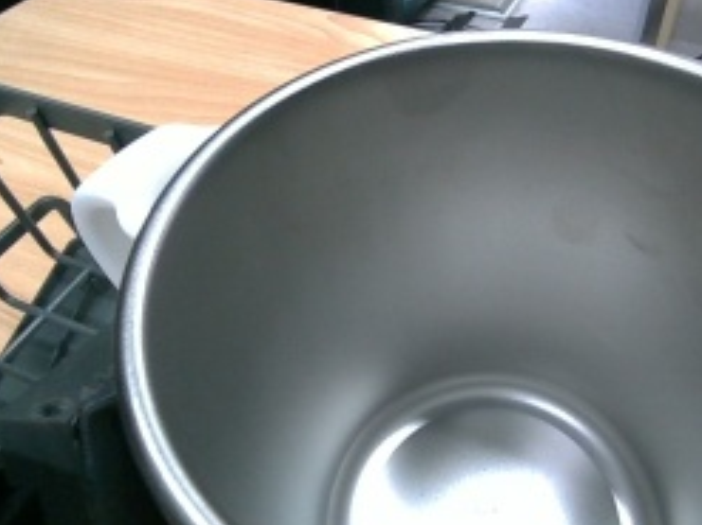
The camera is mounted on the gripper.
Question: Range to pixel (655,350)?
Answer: 101 millimeters.

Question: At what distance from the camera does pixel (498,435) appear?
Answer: Close to 120 millimeters.

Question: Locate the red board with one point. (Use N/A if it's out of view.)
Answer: N/A

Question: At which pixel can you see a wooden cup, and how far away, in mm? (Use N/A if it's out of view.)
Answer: N/A

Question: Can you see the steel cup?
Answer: yes

